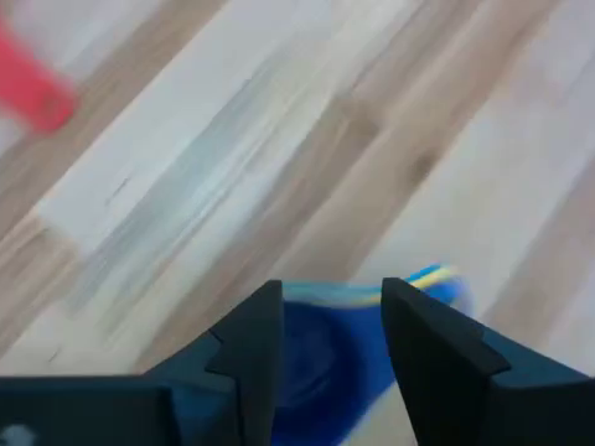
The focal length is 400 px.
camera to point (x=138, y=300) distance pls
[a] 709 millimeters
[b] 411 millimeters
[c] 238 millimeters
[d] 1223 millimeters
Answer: [c]
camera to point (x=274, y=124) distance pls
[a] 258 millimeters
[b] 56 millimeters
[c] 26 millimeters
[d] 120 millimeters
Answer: [a]
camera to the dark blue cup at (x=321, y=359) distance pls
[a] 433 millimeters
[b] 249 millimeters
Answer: [b]
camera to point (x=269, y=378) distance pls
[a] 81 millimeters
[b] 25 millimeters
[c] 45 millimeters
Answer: [a]
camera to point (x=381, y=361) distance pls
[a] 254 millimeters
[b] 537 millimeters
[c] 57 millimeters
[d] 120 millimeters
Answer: [a]
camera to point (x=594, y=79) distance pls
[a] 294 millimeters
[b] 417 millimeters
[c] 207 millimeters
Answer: [a]
